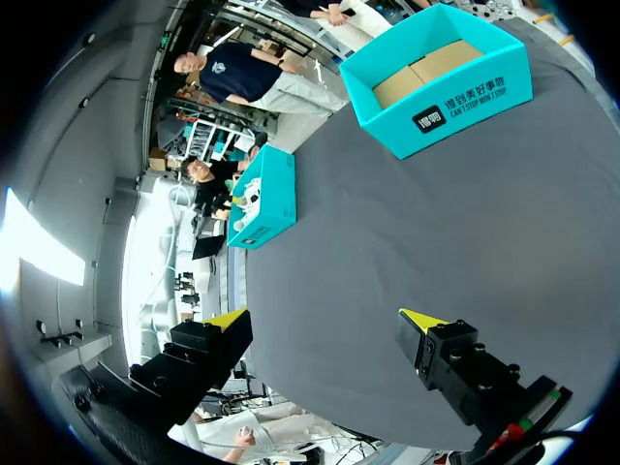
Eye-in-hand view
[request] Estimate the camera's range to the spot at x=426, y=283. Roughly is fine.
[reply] Approximately 0.33 meters.
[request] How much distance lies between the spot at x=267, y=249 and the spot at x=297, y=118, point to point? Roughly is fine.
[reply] Approximately 2.52 meters.
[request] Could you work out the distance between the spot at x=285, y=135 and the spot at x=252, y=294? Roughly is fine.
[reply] Approximately 2.65 meters.
